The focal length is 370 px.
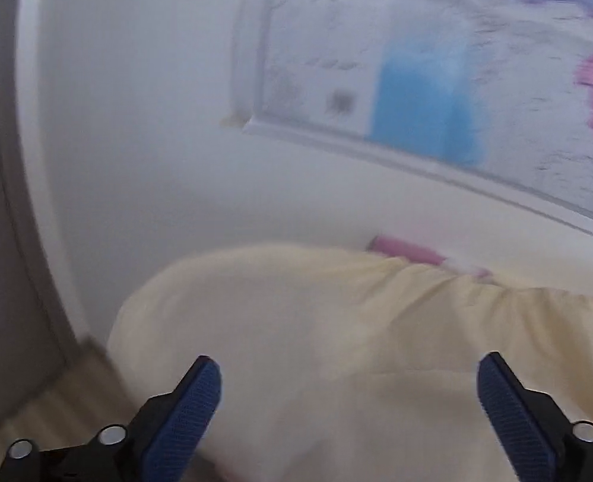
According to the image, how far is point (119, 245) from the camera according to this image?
0.79 metres

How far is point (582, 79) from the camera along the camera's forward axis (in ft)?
0.69

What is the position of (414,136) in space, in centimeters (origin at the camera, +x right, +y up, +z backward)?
(11.2, 10.2, -33.0)

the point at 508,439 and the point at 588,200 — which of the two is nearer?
the point at 508,439

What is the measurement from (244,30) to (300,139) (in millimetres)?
149

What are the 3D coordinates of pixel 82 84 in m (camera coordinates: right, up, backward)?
(-0.456, 0.325, -0.617)

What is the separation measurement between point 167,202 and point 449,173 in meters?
0.47

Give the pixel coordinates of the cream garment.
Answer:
(408, 395)

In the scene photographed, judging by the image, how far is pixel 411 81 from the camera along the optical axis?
305mm

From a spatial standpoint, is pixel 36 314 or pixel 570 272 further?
pixel 36 314

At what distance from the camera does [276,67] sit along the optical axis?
1.235 feet

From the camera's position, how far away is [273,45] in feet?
1.19

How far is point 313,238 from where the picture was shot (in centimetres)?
46.3

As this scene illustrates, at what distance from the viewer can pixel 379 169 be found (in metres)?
0.37

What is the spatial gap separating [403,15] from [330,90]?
0.364ft

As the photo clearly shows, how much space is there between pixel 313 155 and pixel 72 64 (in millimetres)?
618

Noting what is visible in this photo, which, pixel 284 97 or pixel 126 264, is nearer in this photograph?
pixel 284 97

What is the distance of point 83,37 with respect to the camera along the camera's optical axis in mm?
546
